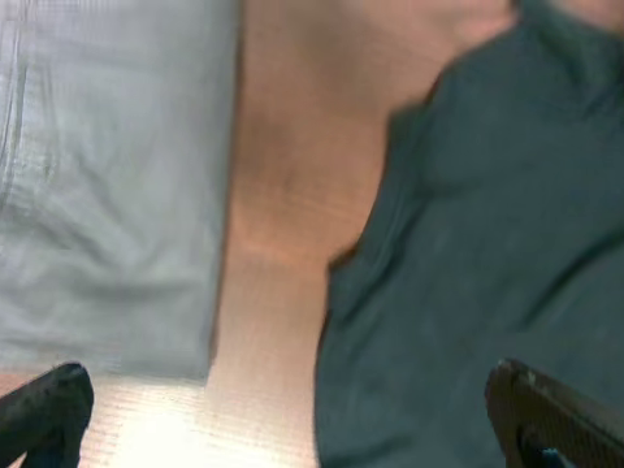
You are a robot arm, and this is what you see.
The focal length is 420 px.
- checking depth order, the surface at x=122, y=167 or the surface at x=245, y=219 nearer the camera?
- The surface at x=122, y=167.
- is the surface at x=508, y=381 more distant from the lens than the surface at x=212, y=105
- No.
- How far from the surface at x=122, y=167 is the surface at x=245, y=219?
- Best guess: 3.9 inches.
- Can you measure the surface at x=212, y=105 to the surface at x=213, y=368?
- I get 7.6 inches.
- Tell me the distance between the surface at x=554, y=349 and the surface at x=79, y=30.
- Roughly 17.3 inches.
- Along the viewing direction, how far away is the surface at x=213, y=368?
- Maybe 12.5 inches.
